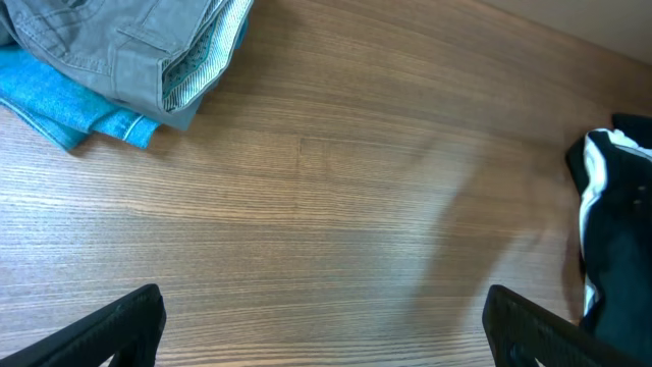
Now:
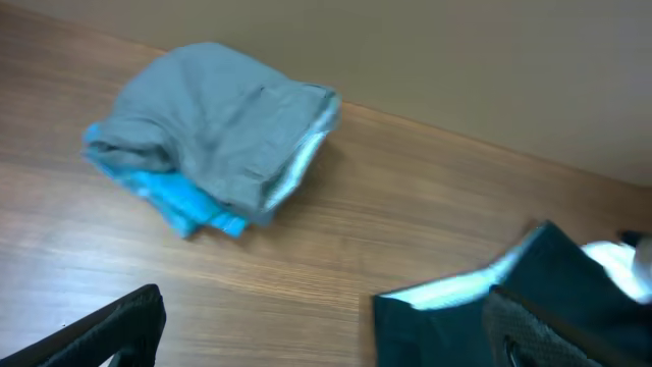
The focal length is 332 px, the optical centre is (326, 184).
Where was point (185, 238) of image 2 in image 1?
[69, 151]
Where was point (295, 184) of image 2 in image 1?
[225, 62]
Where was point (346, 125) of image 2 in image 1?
out of view
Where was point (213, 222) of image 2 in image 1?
[103, 128]
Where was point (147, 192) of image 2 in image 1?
out of view
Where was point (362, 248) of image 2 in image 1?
[327, 149]
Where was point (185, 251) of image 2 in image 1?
[74, 170]
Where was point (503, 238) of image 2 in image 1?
[494, 127]
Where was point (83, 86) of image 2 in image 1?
out of view
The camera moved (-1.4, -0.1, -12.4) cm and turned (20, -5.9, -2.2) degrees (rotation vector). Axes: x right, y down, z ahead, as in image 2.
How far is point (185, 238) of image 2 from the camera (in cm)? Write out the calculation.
Match in image 1: (69, 151)
Lens distortion: small
With the camera's turn undone = (69, 151) rotated by (-20, 5.9, 2.2) degrees = (114, 258)
Parallax in x = 114 - 185 = -71 px
Pixels from centre = 114 - 326 = -212 px
Depth = (focal length · move right - pixels from centre · move ahead) / parallax = (332 · (-1.4) - (-212) · (-12.4)) / (-71) = (-464.8 - 2628.8) / (-71) = -3093.6 / (-71) = 43.6 cm
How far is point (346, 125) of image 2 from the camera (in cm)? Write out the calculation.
Match in image 1: out of view, so can't triangulate
Estimated depth ≈ 61.1 cm
